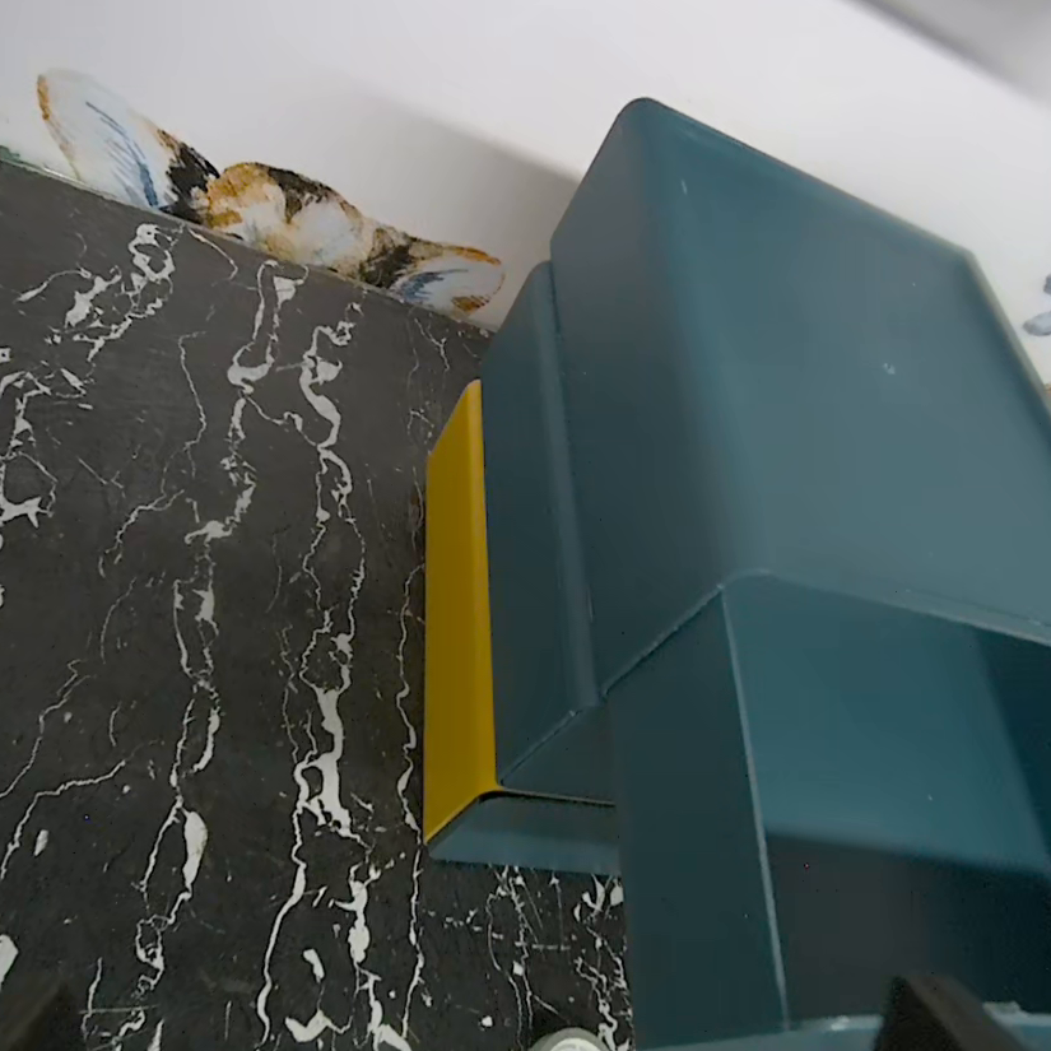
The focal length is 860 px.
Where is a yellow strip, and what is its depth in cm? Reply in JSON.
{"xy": [457, 771], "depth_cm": 34.9}
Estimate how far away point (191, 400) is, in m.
0.45
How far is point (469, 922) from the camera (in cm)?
36.5
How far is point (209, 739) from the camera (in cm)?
35.9
